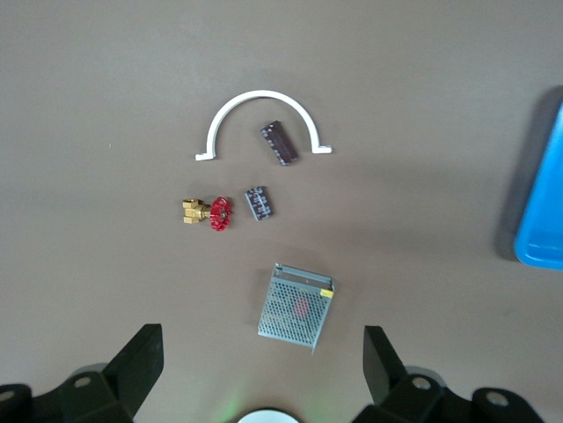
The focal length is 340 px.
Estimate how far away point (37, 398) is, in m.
0.10
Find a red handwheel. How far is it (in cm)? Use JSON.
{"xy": [220, 213], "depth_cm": 51.0}
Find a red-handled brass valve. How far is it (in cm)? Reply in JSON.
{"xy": [196, 211], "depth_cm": 52.6}
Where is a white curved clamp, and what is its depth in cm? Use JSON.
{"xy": [318, 149], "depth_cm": 49.0}
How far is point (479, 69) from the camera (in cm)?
47.1
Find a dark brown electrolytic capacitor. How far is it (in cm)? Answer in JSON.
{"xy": [274, 134], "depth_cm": 48.6}
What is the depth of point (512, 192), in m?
0.52
